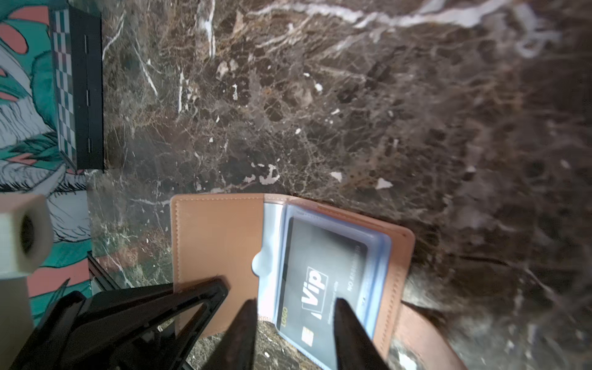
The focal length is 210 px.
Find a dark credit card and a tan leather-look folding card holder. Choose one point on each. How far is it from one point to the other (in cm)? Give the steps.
Dark credit card: pixel (325, 257), depth ≈ 13.2 cm
Tan leather-look folding card holder: pixel (227, 233), depth ≈ 14.7 cm
Offset across the image ≈ 6.9 cm
Depth offset = 14.7 - 13.2 = 1.5 cm
Straight-line distance = √(offset across the image² + depth offset²) = √(6.9² + 1.5²) = 7.1 cm
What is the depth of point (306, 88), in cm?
13.9
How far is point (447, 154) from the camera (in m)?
0.101
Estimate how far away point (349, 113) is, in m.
0.125
